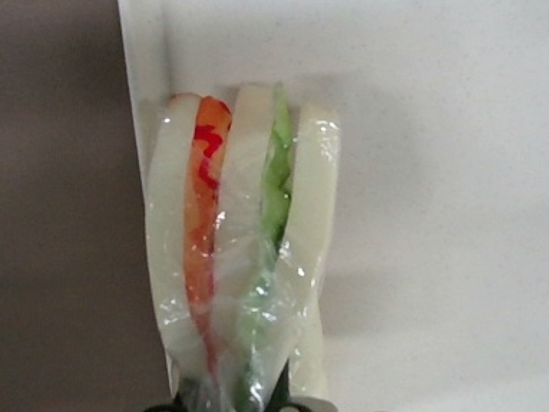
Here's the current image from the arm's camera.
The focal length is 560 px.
Operator: Distance of the sandwich at <240, 231> from the lens?
A. 284 mm
B. 135 mm
C. 594 mm
Robot: B. 135 mm
Operator: Tell me how much more distant the tray at <541, 102> is than the surface at <300, 339>.
A. 16 mm
B. 41 mm
C. 26 mm
D. 66 mm
Robot: B. 41 mm
Operator: Of the surface at <423, 134> and the surface at <116, 372>, which one is farther from the camera?
A. the surface at <116, 372>
B. the surface at <423, 134>
Robot: A. the surface at <116, 372>
Operator: What depth would a depth sensor at the camera report for the surface at <79, 132>?
A. 200 mm
B. 92 mm
Robot: A. 200 mm
Operator: For this image, determine the depth of the surface at <111, 335>.
A. 231 mm
B. 148 mm
Robot: A. 231 mm
